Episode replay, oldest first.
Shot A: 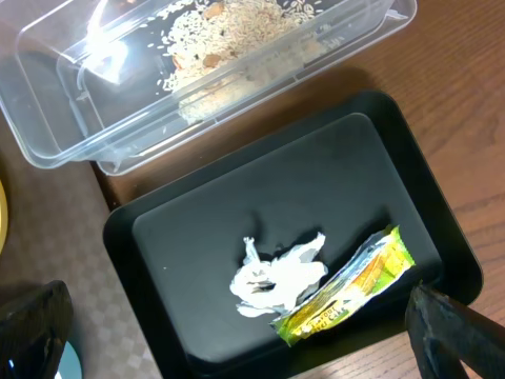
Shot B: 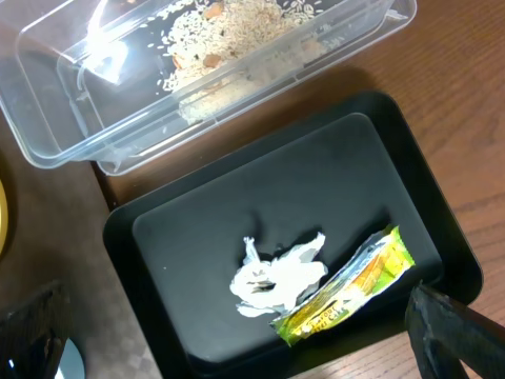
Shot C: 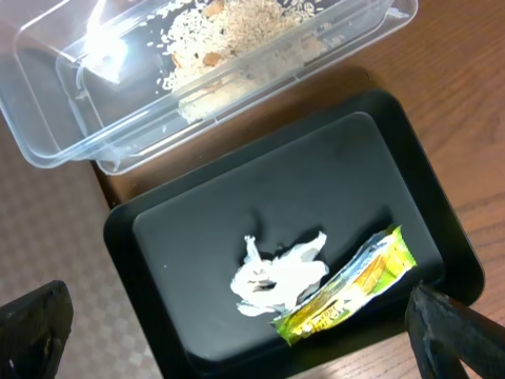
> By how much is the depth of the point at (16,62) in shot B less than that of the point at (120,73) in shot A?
68 millimeters.
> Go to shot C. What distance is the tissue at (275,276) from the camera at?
298 millimeters.
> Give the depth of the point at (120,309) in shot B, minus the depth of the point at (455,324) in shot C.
247 millimeters.
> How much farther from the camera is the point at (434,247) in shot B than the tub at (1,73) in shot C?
66 millimeters.
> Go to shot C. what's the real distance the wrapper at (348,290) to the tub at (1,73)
322 millimeters.
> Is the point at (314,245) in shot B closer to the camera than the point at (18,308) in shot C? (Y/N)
N.
